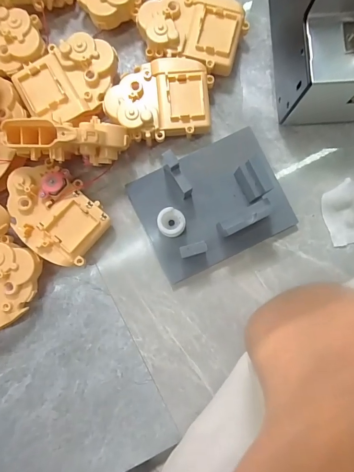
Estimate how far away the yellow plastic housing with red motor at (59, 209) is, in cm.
30.5
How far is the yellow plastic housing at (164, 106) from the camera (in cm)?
31.0
